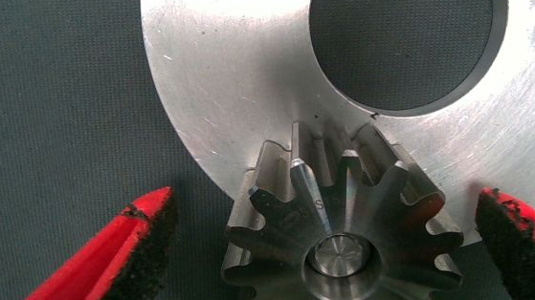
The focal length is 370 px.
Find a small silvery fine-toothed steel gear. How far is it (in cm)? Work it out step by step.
Pixel: (342, 235)
Opposite edges: (227, 229), (461, 235)
Span in pixels = sqrt((461 - 227)^2 + (235 - 229)^2) = 234 px
Actual span ≈ 4.9 cm
Distance = focal length * actual span / span in pixels = 370 * 4.9 / 234 = 7.7 cm
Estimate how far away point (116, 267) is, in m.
0.069
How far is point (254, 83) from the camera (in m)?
0.099
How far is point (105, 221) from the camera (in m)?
0.116
